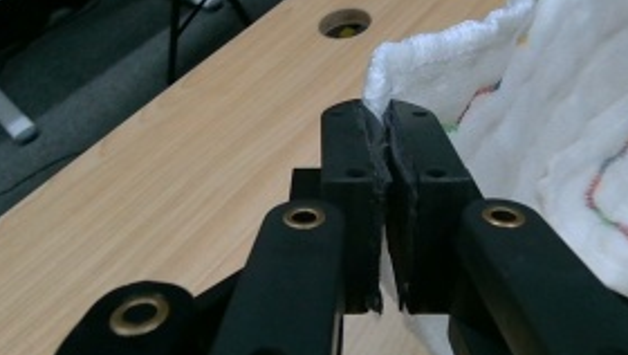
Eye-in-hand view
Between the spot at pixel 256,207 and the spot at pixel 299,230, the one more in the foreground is the spot at pixel 299,230.
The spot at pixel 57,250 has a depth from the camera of 0.342 meters.
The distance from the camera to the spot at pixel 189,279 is 0.305 meters.
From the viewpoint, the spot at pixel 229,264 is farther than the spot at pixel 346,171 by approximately 0.220 meters.
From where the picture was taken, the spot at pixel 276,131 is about 0.374 meters away.
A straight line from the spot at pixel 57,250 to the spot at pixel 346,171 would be 0.317 meters long.
